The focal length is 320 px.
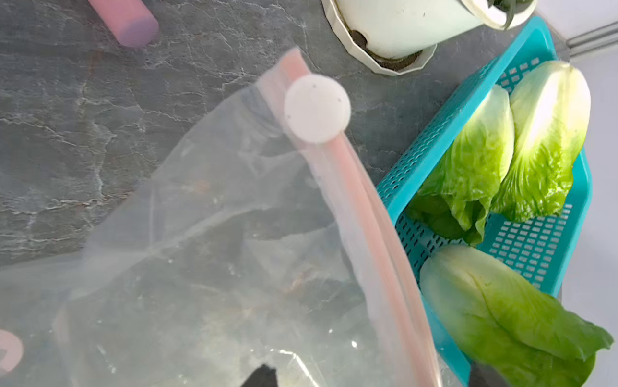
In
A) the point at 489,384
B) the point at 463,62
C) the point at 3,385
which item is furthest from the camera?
the point at 463,62

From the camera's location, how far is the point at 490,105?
0.33m

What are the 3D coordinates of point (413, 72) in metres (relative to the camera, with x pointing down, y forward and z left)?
(-0.139, 0.383, -0.130)

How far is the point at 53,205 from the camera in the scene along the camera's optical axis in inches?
9.22

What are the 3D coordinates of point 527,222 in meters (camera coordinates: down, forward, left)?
(0.039, 0.421, -0.318)

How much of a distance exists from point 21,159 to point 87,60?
69 millimetres

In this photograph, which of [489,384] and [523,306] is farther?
[523,306]

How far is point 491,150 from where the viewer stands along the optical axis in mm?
307

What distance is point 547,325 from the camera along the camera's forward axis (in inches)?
9.20

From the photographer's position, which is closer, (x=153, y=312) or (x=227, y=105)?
(x=153, y=312)

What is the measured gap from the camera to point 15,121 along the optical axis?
22.7 centimetres

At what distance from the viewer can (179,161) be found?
0.873 feet

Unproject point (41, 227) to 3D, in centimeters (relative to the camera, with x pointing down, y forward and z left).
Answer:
(2.0, 23.1, 15.9)

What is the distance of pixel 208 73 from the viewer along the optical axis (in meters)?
0.28

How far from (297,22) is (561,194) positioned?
35.0 centimetres

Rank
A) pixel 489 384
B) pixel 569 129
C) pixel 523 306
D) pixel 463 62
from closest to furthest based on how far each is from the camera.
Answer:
pixel 489 384
pixel 523 306
pixel 569 129
pixel 463 62

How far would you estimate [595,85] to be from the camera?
59.9cm

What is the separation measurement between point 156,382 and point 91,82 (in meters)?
0.20

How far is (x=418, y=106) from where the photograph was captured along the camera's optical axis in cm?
38.8

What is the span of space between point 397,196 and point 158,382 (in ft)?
0.69

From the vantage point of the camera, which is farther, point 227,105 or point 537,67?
point 537,67

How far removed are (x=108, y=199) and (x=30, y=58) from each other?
0.09 metres

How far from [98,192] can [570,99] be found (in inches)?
17.61
